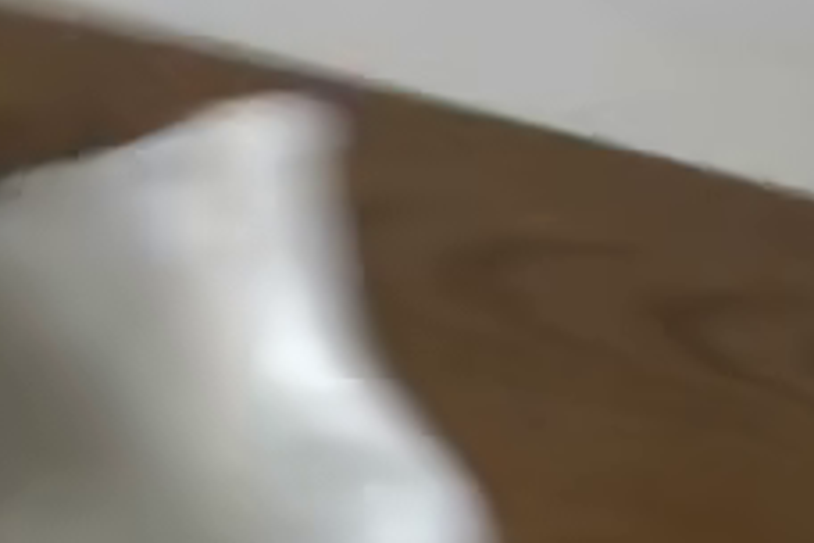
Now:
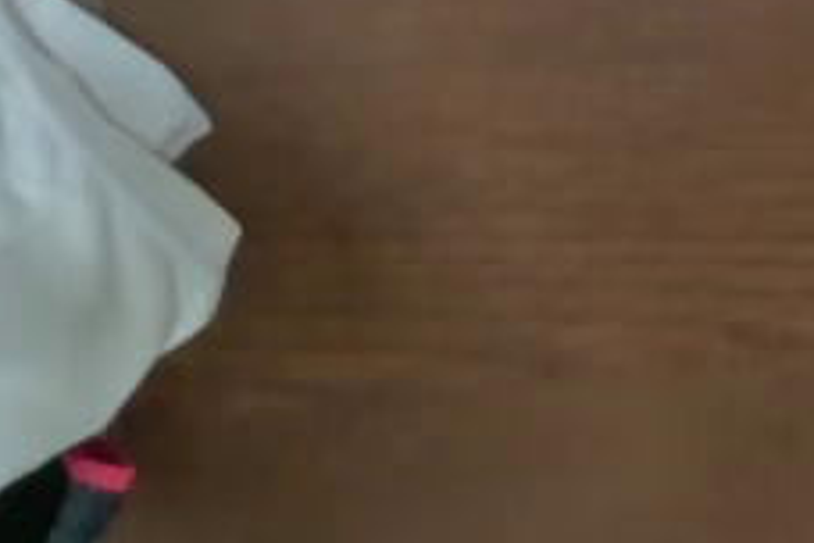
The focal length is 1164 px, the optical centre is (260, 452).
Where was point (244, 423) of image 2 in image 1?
out of view
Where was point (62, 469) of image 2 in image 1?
out of view
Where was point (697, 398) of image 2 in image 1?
out of view
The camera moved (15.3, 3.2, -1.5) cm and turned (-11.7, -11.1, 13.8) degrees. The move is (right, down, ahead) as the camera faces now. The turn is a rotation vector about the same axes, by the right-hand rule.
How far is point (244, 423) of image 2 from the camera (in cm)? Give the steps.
In image 1: out of view, so can't triangulate
Depth by eye ~ 45.4 cm
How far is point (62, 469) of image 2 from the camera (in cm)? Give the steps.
In image 1: out of view, so can't triangulate
Depth by eye ~ 34.7 cm
